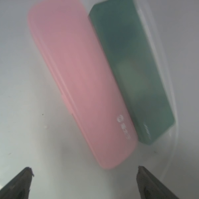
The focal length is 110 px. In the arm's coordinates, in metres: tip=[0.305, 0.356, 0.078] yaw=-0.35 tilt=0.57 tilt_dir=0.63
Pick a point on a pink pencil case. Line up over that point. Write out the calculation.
Pink pencil case: pixel (76, 82)
Going straight down, the gripper lands at: (73, 147)
Error right in the image ≈ 0.001 m
Error up in the image ≈ 0.075 m
Image right, in the arm's axes = (cos(yaw), sin(yaw)) = (cos(-0.35), sin(-0.35)) = (0.939, -0.343)
Image up, in the arm's axes = (-sin(yaw), cos(yaw)) = (0.343, 0.939)
Move = error right · image right + error up · image up = 0.001 · (0.939, -0.343) + 0.075 · (0.343, 0.939) = (0.027, 0.070) m
Goal = tip + move = (0.305, 0.356) + (0.027, 0.070) = (0.332, 0.426) m
Length of the move = √(0.027² + 0.070²) = 0.075 m
Lined up before the move (within 0.02 m)? 0.075 ≥ 0.02, so no
